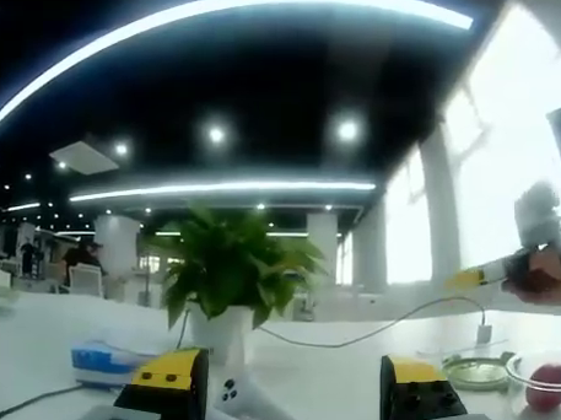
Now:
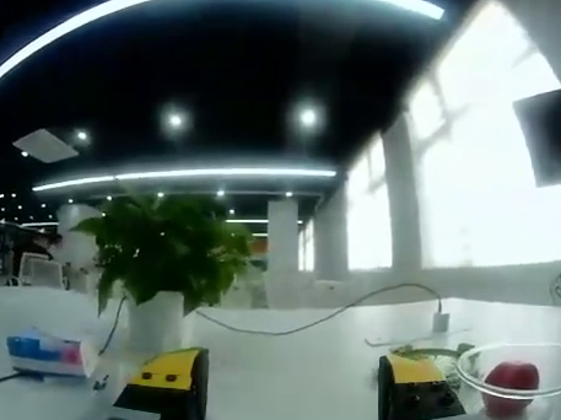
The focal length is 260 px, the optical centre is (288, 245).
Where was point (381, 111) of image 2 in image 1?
[418, 122]
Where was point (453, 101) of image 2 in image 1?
[486, 111]
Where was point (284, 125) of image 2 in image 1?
[323, 139]
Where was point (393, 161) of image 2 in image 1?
[431, 174]
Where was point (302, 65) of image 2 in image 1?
[338, 79]
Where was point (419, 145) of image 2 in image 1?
[456, 156]
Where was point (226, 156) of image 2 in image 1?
[266, 170]
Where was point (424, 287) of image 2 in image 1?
[469, 300]
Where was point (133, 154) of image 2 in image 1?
[172, 167]
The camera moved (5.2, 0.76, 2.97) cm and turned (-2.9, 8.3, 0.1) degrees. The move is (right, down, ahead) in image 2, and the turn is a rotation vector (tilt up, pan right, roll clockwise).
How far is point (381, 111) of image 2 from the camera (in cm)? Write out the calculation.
Match in image 1: (418, 122)
Lens distortion: too large to triangulate
Depth ≈ 292.3 cm
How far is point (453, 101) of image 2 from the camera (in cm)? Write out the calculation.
Match in image 1: (486, 111)
Lens distortion: too large to triangulate
Depth ≈ 161.7 cm
